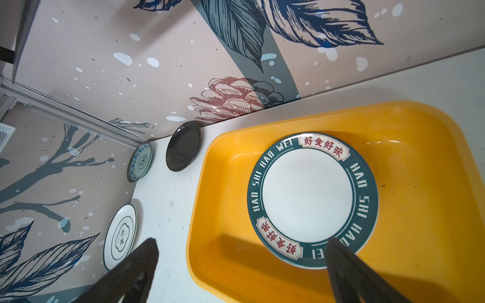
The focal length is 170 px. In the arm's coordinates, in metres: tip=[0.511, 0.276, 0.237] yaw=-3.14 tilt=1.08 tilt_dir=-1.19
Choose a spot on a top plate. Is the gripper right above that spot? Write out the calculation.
Top plate: pixel (314, 198)
Going straight down, the gripper lands at: (317, 246)
Offset right in the picture ≈ 0.007 m
Offset up in the picture ≈ 0.060 m
Picture right, in the arm's axes = (cos(yaw), sin(yaw)) = (cos(-3.14), sin(-3.14)) = (-1.000, -0.002)
Picture up, in the arm's axes = (-sin(yaw), cos(yaw)) = (0.002, -1.000)
Move = offset right * picture right + offset up * picture up = 0.007 * (-1.000, -0.002) + 0.060 * (0.002, -1.000) = (-0.007, -0.060) m
Goal = tip + move = (0.511, 0.276) + (-0.007, -0.060) = (0.504, 0.216) m
Length of the move = sqrt((-0.007)^2 + (-0.060)^2) = 0.060 m
Lined up (within 0.02 m)? 0.060 >= 0.02, so no
